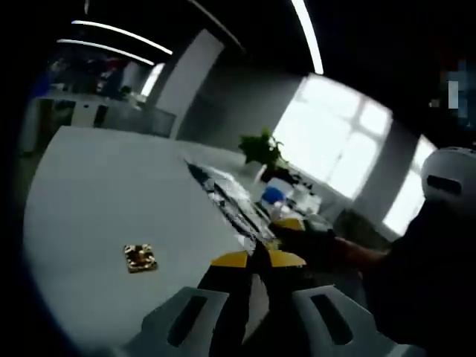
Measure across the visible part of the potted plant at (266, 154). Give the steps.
True span ≈ 27.6 cm
Endpoints: (245, 160), (280, 151)
Span in pixels = √((280 − 245)² + (160 − 151)²) = 36 px
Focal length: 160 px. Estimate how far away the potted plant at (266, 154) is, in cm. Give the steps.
Depth = focal length × true span ÷ span in pixels = 160 × 27.6 ÷ 36 = 122.7 cm
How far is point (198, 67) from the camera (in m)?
2.074
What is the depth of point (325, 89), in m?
2.128
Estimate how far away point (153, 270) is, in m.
0.219
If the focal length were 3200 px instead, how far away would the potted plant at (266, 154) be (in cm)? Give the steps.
Depth = focal length × true span ÷ span in pixels = 3200 × 27.6 ÷ 36 = 2453.3 cm
